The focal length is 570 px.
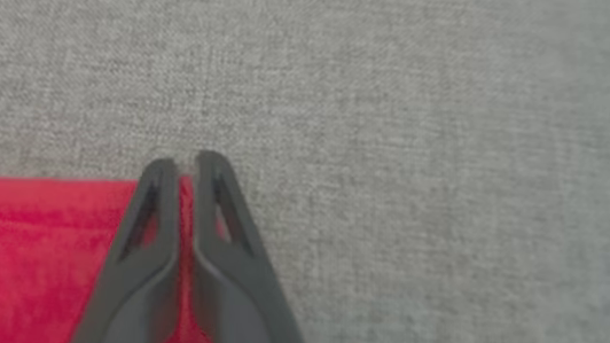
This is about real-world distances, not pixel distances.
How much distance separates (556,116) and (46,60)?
9.8 centimetres

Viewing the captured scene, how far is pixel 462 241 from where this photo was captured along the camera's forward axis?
105 mm

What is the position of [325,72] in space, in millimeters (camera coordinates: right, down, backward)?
(4, -19, -112)

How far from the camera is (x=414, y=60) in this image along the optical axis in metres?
0.116

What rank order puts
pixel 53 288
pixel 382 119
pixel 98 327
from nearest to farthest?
pixel 98 327 → pixel 53 288 → pixel 382 119

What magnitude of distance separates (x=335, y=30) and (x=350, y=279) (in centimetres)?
4.9

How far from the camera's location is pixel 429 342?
0.098m

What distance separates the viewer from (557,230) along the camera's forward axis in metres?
0.109

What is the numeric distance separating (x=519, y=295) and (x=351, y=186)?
31 mm

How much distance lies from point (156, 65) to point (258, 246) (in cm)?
4.6

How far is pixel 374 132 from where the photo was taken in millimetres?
109

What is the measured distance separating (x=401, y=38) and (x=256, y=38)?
2.9 centimetres

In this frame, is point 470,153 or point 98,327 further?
point 470,153

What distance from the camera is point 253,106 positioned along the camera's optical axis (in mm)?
107

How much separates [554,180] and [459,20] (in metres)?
0.036

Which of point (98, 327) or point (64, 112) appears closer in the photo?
point (98, 327)

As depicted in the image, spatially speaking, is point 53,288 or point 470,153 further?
point 470,153

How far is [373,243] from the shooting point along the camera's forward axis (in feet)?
0.335

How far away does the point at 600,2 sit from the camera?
5.04 inches

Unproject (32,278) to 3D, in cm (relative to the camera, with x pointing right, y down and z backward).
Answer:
(-4.4, 1.8, -8.8)

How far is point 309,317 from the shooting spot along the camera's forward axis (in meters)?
0.096

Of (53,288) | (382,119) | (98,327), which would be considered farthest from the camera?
(382,119)

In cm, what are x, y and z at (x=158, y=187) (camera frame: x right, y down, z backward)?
(-2.3, 0.3, -8.9)
